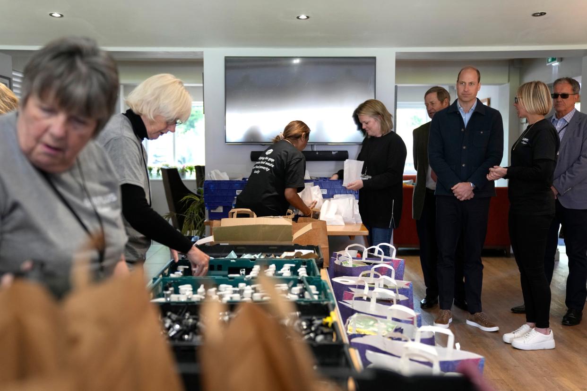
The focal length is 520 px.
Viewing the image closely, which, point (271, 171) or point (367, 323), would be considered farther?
point (271, 171)

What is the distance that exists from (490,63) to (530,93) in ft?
19.9

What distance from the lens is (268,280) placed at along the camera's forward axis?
54cm

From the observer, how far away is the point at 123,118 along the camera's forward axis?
181 cm

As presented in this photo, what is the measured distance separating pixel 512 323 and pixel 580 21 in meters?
2.64

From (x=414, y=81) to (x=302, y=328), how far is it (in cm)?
822

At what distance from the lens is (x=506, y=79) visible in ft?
28.7

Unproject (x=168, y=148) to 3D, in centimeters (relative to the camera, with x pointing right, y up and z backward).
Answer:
(-260, 96, -1080)

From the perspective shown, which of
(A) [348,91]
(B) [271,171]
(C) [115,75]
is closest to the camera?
(C) [115,75]

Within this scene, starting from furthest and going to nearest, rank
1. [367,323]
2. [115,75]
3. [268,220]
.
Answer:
[268,220], [367,323], [115,75]

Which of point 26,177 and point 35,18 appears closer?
point 26,177

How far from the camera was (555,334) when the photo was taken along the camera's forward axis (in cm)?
351

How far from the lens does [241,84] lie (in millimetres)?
5383

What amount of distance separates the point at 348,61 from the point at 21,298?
5.21 metres

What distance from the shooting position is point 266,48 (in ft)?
17.7

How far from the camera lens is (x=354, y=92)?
213 inches

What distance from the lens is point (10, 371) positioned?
0.44 m

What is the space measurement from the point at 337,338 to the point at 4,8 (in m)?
4.08

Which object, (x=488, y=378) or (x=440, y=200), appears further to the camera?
(x=440, y=200)

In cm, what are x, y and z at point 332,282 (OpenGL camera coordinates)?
(18, -40, -240)

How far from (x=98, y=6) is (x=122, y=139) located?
8.92 ft

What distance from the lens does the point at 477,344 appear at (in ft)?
10.9

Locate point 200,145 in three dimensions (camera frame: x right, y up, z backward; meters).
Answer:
(-1.94, 1.04, -10.91)
